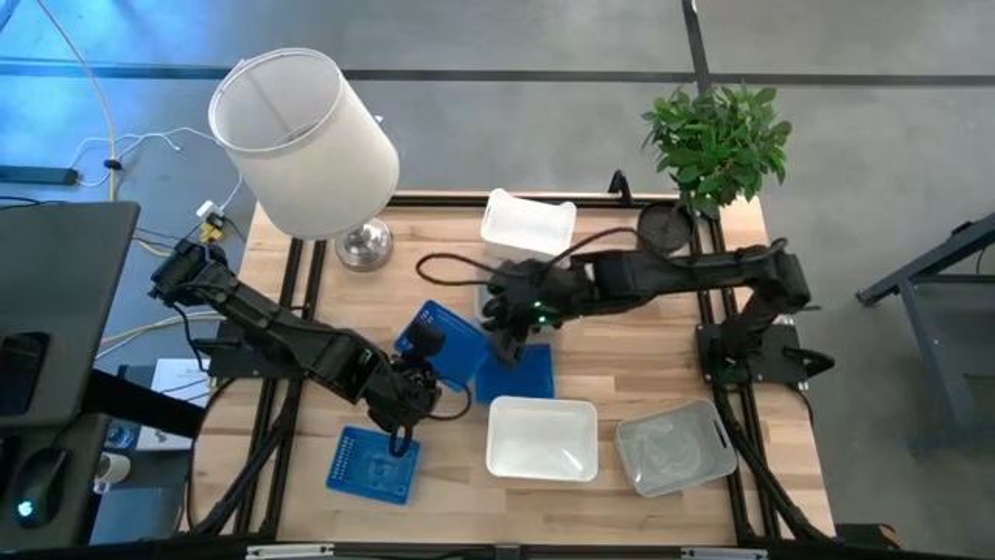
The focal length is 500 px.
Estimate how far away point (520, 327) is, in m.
0.726
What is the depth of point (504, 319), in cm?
73.9
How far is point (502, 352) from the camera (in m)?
0.686
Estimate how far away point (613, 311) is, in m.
0.624
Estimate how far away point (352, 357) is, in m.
0.650
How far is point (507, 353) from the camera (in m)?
0.688
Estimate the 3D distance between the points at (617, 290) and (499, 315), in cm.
19.8
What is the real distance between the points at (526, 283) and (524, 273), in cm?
1.5
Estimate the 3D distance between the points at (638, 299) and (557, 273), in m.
0.117
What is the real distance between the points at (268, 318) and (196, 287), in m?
0.095
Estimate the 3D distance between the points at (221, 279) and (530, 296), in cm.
39.7
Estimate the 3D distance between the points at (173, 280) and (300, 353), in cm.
20.9
